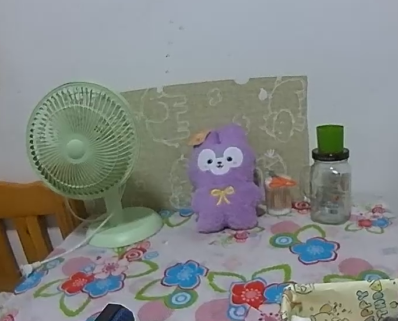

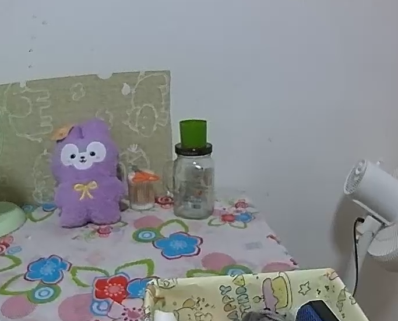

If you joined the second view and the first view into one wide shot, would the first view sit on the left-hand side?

yes

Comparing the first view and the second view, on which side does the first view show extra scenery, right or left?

left

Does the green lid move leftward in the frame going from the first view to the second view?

yes

